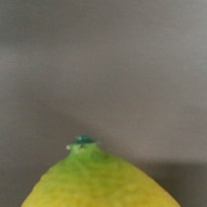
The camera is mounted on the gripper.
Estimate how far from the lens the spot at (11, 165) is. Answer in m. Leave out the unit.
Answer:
0.193
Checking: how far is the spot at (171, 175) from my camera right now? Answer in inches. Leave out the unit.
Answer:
7.2
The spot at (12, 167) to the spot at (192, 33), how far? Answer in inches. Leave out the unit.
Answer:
4.1
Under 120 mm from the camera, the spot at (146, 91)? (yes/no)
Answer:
No.
